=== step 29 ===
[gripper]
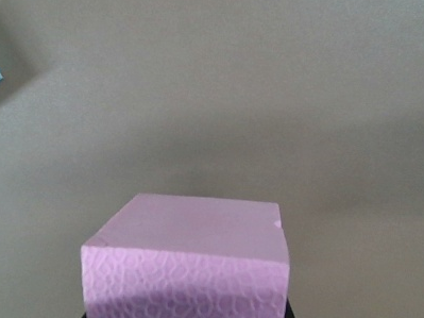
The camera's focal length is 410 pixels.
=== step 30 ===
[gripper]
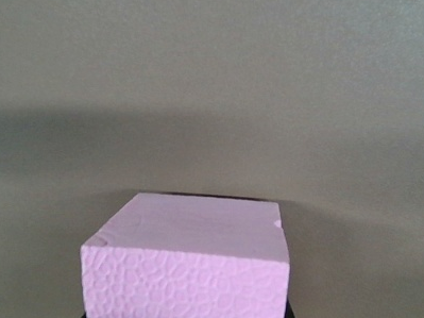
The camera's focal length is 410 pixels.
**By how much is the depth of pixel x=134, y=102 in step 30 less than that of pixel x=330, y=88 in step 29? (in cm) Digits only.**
10.4

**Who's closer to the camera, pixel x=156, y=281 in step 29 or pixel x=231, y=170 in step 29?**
pixel x=156, y=281 in step 29

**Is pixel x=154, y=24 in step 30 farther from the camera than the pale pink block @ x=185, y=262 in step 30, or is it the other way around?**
pixel x=154, y=24 in step 30

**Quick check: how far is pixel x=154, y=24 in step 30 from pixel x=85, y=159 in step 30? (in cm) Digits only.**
6.6

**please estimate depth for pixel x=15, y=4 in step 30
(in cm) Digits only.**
17.3

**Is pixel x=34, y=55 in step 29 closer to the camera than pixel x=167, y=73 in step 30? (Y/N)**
N

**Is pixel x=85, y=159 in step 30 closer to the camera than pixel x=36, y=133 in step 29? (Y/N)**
Y

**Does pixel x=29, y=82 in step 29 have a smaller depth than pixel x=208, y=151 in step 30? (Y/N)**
N

